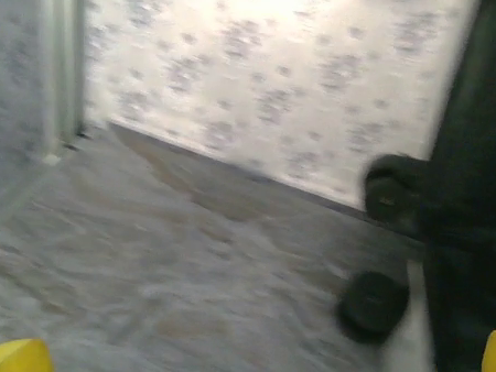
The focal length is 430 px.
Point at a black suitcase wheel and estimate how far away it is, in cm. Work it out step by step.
Position in the image: (374, 303)
Opposite edges: (354, 340), (386, 276)
Apparent span = sqrt((386 - 354)^2 + (340 - 276)^2) = 72 px
Physical span ≈ 7.0 cm
Depth = focal length * physical span / apparent span = 430 * 7.0 / 72 = 41.8 cm
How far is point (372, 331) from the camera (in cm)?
39.8
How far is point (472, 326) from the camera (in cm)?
41.7
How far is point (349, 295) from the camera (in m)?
0.404
